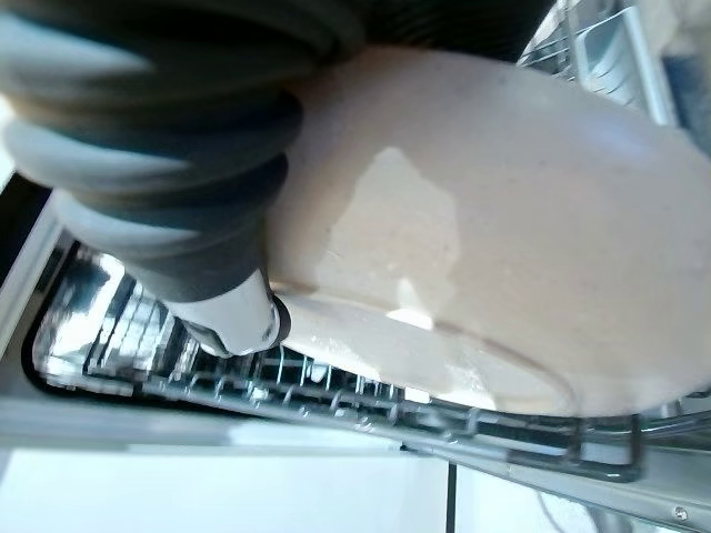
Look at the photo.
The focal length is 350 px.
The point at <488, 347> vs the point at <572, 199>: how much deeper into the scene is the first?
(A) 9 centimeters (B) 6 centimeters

(B)

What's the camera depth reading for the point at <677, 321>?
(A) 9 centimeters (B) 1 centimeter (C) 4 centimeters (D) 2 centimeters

(A)

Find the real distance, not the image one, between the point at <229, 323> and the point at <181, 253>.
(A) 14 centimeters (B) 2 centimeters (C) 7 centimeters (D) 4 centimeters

(D)

